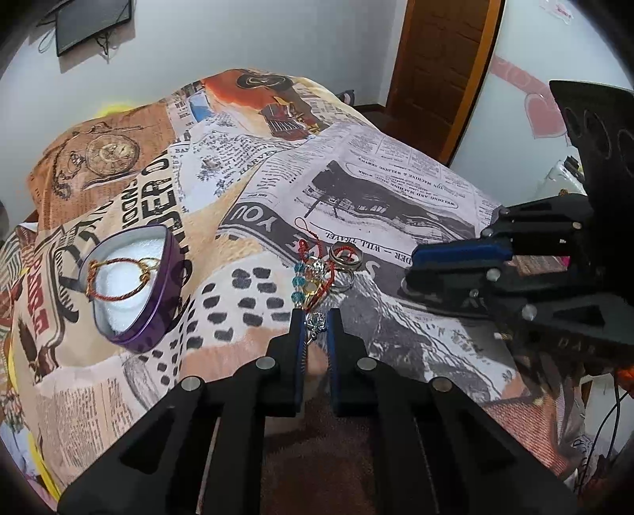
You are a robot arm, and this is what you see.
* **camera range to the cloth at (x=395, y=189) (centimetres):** 24.9
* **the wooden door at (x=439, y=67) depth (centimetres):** 123.9
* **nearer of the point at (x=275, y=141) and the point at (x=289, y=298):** point at (x=289, y=298)
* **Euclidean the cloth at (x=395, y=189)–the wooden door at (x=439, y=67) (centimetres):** 185.5
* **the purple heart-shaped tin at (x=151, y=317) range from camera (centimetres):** 13.6
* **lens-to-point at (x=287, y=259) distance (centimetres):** 15.9
